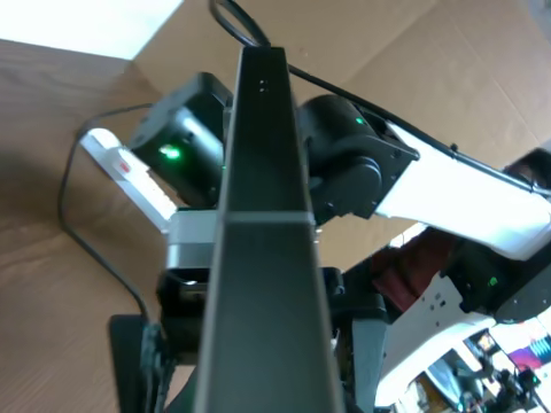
- Kindly provide the distance between pixel <179, 251> and pixel <540, 115>. I need it in metres. Roughly is fine. Answer in JSON.
- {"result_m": 0.99}
- In this picture, how far from the camera is pixel <56, 200>? I need it in metres. Roughly is fine. Answer in JSON.
- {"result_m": 0.49}
- farther from camera: pixel <179, 251> than pixel <282, 166>? Answer in JSON.
- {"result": true}
- What's the length of the vector from pixel <37, 99> to pixel <141, 99>? I need it in metres. Roughly is fine. Answer in JSON.
- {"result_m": 0.34}
- What's the distance from my viewpoint to pixel <141, 99>? I need it in metres. Roughly is fine. Answer in JSON.
- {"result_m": 0.91}
- I'm trying to figure out if pixel <164, 187> or pixel <540, 115> is closer to the camera. Which? Answer in JSON.
- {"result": "pixel <164, 187>"}
- Pixel <164, 187> from pixel <56, 200>, distance? I need it in metres. Roughly is fine. Answer in JSON.
- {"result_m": 0.25}
- Tell me the distance from the viewpoint to pixel <37, 99>. I need it in metres. Roughly is fine. Answer in JSON.
- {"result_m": 0.59}
